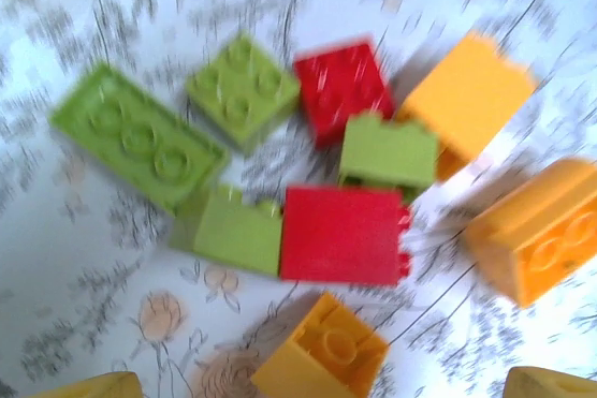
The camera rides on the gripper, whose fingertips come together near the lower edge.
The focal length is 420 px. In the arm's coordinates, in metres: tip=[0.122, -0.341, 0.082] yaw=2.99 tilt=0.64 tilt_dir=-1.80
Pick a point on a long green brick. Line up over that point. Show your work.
Long green brick: pixel (137, 136)
Spot straight below the gripper: (314, 367)
Error right in the image ≈ -0.066 m
Error up in the image ≈ 0.084 m
Image right, in the arm's axes = (cos(yaw), sin(yaw)) = (cos(2.99), sin(2.99)) = (-0.989, 0.151)
Image up, in the arm's axes = (-sin(yaw), cos(yaw)) = (-0.151, -0.989)
Move = error right · image right + error up · image up = -0.066 · (-0.989, 0.151) + 0.084 · (-0.151, -0.989) = (0.053, -0.093) m
New position = tip + move = (0.122, -0.341) + (0.053, -0.093) = (0.175, -0.434) m
Length of the move = √(0.053² + (-0.093)²) = 0.107 m
Lined up already (within 0.02 m)? 0.107 ≥ 0.02, so no
